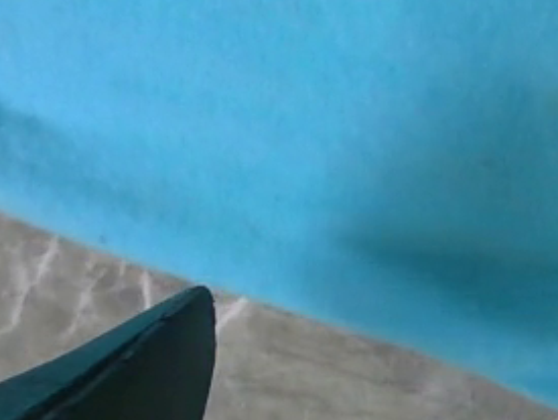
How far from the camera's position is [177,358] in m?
0.132

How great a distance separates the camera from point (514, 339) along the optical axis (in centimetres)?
17.0

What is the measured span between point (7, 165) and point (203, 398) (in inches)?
4.00

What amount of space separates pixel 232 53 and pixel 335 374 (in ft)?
0.275

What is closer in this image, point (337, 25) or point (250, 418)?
point (337, 25)

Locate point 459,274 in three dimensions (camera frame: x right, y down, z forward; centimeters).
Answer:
(3.9, 1.4, 16.8)

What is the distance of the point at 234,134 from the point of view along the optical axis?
180 millimetres

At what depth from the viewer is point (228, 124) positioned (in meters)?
0.180

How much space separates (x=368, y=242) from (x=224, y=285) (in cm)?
4.5

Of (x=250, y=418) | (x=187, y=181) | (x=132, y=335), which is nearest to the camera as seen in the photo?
(x=132, y=335)

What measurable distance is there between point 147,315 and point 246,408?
0.328 ft

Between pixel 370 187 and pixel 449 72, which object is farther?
pixel 370 187

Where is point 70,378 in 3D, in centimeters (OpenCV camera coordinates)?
(-2.5, 2.1, 10.4)

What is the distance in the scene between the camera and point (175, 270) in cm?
21.0

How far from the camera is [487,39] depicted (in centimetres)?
14.1

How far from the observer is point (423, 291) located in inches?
6.91

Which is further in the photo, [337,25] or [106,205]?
[106,205]

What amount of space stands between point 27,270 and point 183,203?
2.56 inches

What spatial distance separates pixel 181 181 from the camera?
0.194 m

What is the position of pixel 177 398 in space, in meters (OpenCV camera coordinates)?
(-0.016, 0.030, 0.132)

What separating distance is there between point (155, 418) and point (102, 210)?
9.8 centimetres

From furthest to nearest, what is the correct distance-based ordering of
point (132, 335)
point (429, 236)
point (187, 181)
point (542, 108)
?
point (187, 181), point (429, 236), point (542, 108), point (132, 335)

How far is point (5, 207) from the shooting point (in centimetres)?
22.9
